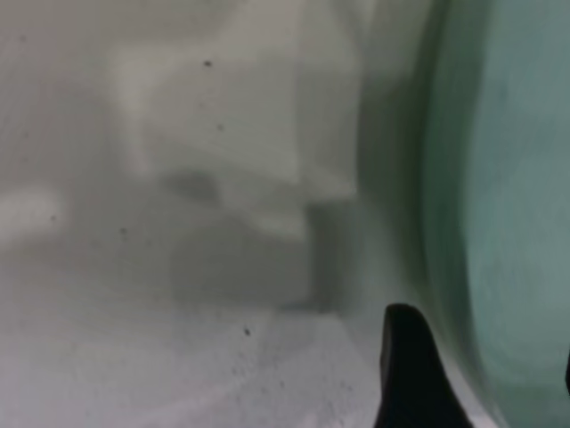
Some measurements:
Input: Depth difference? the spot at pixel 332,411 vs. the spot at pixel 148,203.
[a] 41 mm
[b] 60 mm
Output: [a] 41 mm
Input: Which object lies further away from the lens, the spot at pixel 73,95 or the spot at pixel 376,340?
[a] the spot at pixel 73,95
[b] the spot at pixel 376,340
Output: [b] the spot at pixel 376,340
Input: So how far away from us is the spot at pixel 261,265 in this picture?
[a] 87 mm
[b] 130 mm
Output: [b] 130 mm
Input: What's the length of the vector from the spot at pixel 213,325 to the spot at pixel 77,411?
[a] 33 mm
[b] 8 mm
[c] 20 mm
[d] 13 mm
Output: [a] 33 mm
